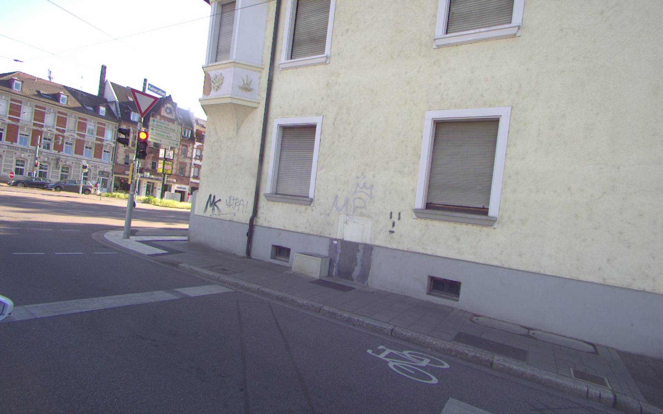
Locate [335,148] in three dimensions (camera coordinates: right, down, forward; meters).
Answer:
(0.05, -1.50, 7.87)

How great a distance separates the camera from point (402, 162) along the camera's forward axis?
703cm

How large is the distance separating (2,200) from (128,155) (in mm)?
44108

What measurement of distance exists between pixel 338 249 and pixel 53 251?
6104 millimetres

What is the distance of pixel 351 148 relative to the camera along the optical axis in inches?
302

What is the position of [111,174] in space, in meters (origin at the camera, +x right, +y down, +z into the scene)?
(-35.35, -6.49, 54.27)

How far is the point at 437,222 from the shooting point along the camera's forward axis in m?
6.61

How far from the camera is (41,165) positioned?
46991 millimetres

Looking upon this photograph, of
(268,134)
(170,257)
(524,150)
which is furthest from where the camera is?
(268,134)

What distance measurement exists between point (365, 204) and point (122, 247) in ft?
21.2

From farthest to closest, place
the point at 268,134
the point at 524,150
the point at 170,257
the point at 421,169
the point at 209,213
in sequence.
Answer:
the point at 209,213 → the point at 268,134 → the point at 170,257 → the point at 421,169 → the point at 524,150

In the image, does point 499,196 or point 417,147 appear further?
point 417,147

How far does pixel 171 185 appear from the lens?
6246 cm

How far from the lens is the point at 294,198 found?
8.28m

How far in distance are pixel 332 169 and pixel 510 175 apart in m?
3.69

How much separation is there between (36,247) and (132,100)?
4.52 metres

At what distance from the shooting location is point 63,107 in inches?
1883

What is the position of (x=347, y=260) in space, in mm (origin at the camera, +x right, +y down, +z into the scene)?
(327, 937, 7478)

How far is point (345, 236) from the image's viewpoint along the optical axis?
765 centimetres

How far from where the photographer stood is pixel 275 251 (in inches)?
344

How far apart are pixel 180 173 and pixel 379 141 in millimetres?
65562

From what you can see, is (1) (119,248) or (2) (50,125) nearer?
(1) (119,248)
